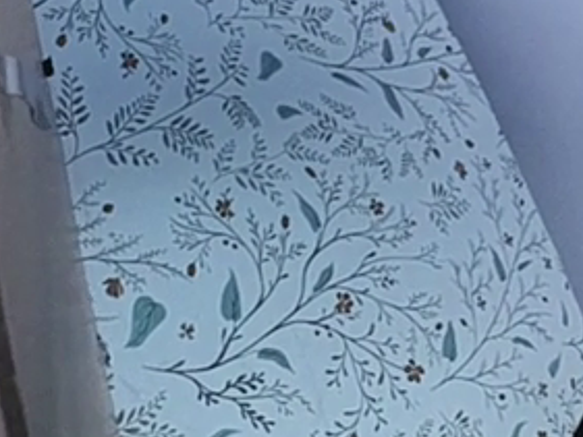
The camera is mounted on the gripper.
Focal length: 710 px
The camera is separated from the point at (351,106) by 55.9cm.
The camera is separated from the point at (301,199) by 48.8cm.
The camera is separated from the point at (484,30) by 72.8cm.
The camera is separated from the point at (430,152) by 60.2cm.
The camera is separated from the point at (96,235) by 38.3cm.
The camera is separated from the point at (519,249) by 63.5cm.
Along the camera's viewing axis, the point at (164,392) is 37.5cm out.
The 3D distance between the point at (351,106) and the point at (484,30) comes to 26.0cm.
